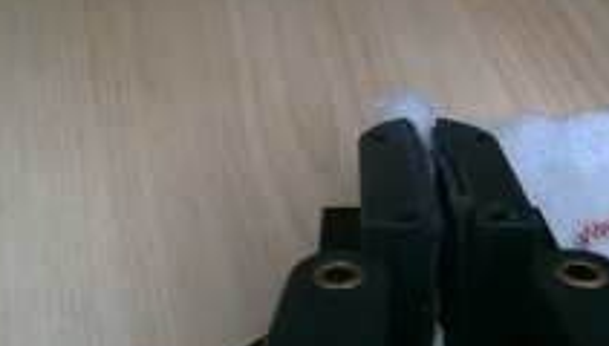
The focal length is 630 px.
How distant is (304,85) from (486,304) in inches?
3.15

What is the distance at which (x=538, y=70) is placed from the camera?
0.151 metres

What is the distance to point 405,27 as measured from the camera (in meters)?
0.153

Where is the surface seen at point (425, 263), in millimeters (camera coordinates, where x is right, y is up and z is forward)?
(15, -11, 75)

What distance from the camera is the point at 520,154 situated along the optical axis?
129mm

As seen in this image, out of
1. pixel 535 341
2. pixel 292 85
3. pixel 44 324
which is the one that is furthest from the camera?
pixel 292 85

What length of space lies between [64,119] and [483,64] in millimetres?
96

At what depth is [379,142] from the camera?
0.316ft

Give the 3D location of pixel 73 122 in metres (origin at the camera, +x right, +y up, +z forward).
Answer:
(-0.047, 0.011, 0.135)

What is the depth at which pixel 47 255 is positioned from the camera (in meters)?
0.124

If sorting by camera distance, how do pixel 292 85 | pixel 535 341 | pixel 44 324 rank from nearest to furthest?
pixel 535 341
pixel 44 324
pixel 292 85

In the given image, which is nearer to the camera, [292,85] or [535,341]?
[535,341]

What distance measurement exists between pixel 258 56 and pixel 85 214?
5.0 cm

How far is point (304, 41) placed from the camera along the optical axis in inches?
5.84

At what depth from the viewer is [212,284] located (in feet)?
0.407

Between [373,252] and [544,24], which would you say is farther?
[544,24]

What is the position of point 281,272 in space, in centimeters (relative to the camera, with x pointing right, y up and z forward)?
(-0.4, -1.9, 12.6)

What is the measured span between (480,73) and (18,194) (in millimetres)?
104

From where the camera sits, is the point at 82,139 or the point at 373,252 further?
the point at 82,139

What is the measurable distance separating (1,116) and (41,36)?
2.1 centimetres

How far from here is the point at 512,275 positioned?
0.074 metres

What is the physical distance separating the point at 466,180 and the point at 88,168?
8.0 centimetres

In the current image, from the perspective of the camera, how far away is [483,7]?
0.158 meters
